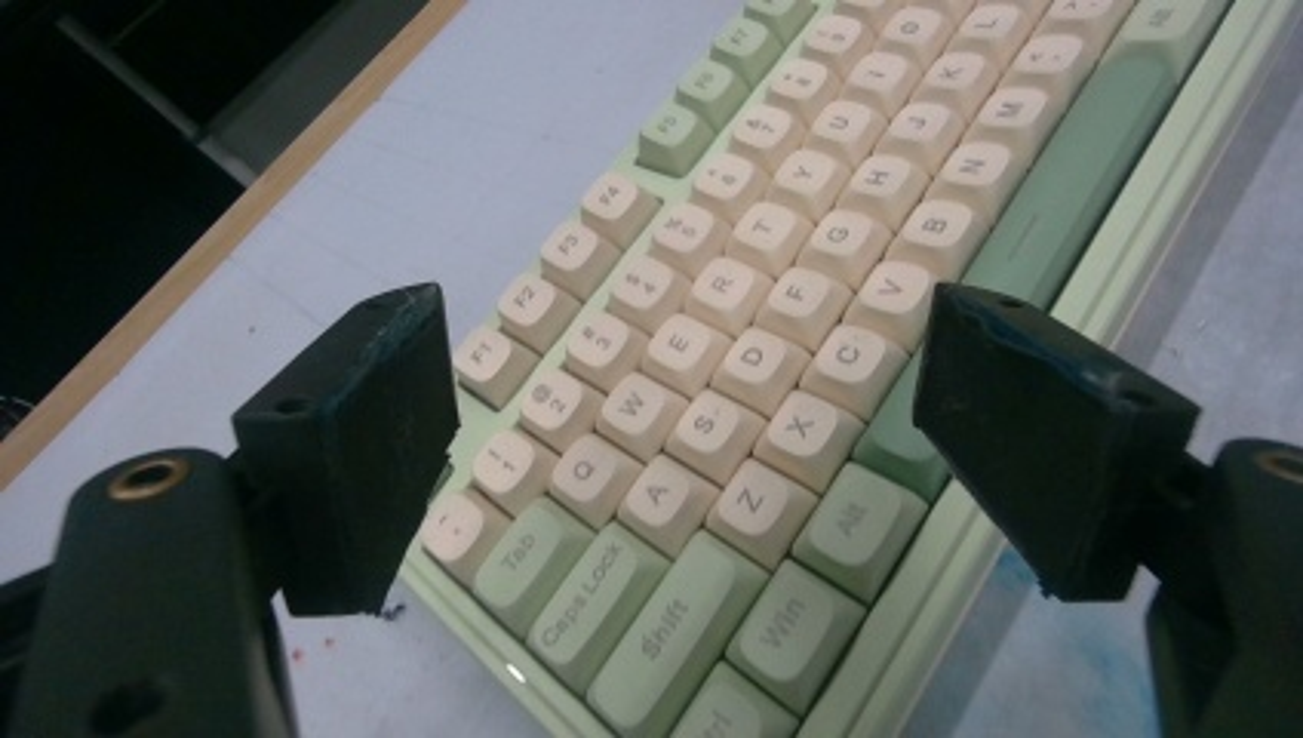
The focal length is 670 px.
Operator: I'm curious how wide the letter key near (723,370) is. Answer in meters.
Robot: roughly 0.015 meters
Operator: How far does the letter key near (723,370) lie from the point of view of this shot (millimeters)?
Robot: roughly 153 millimeters
